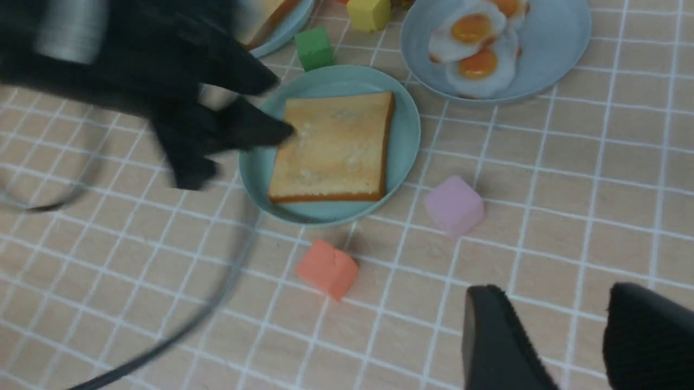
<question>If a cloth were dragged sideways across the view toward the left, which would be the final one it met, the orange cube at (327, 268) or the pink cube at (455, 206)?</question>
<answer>The orange cube.</answer>
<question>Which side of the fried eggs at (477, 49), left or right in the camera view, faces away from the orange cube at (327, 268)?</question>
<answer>Right.</answer>
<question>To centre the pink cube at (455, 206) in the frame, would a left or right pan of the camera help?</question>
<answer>Right.</answer>
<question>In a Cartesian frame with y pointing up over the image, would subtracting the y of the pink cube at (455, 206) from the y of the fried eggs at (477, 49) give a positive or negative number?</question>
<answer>Positive.</answer>
